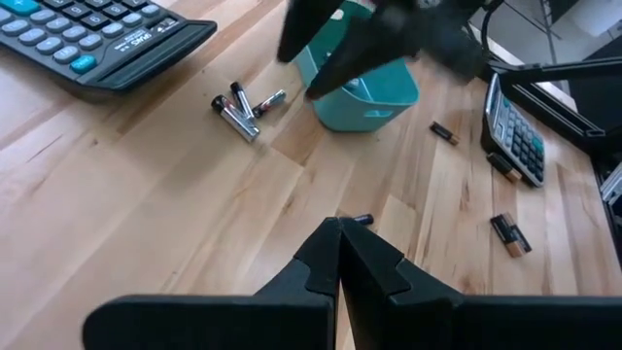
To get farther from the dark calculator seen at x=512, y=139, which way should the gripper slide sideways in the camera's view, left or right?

left

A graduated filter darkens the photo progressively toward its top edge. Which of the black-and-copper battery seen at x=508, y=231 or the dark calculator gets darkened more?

the dark calculator

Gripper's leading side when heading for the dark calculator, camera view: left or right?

right

